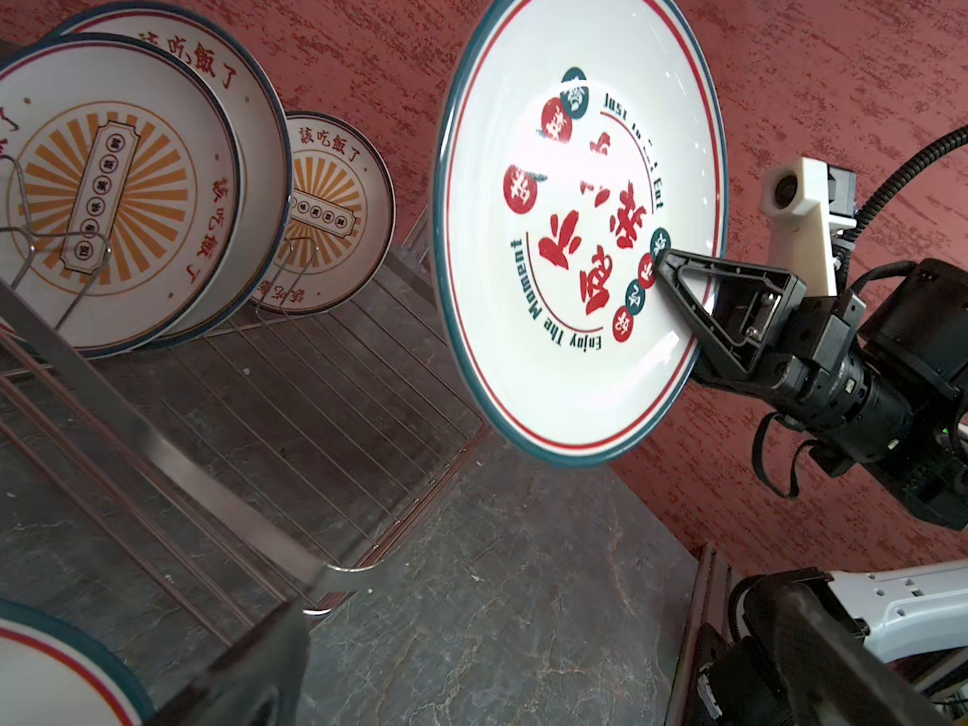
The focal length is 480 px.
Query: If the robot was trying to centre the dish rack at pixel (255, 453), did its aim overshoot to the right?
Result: yes
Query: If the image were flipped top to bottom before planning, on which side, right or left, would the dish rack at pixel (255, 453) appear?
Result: left
